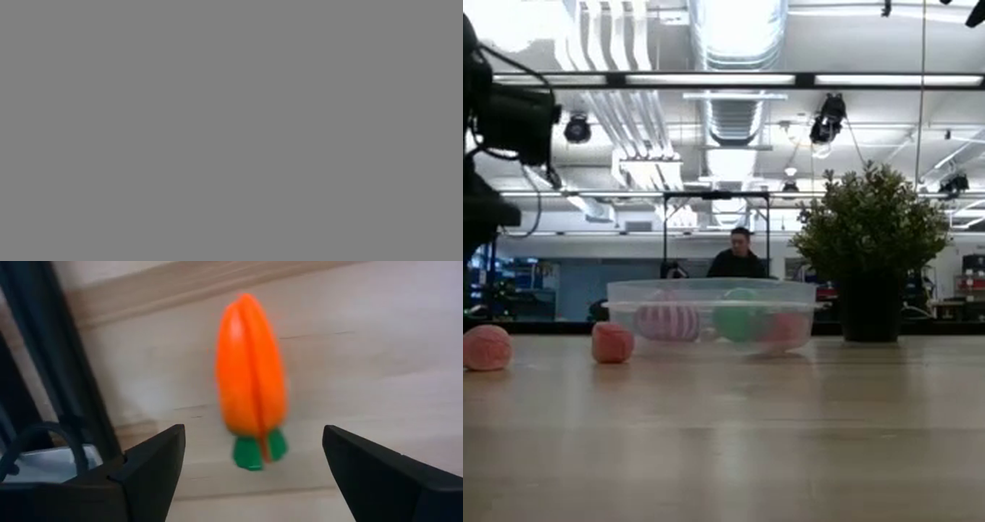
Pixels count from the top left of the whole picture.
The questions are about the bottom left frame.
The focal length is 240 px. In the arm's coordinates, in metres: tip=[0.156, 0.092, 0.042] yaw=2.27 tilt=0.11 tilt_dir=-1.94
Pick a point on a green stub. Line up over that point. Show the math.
Green stub: at (247, 454)
Spot straight below the gripper: (254, 419)
Error right in the picture: about -0.003 m
Error up in the picture: about -0.024 m
Picture right, in the arm's axes = (cos(yaw), sin(yaw)) = (cos(2.27), sin(2.27)) = (-0.644, 0.765)
Picture up, in the arm's axes = (-sin(yaw), cos(yaw)) = (-0.765, -0.644)
Move = error right * picture right + error up * picture up = -0.003 * (-0.644, 0.765) + (-0.024) * (-0.765, -0.644) = (0.020, 0.013) m
New position = tip + move = (0.156, 0.092) + (0.020, 0.013) = (0.176, 0.105) m
Distance to move = sqrt(0.020^2 + 0.013^2) = 0.024 m
Lined up before the move (within 0.02 m)? 0.024 >= 0.02, so no
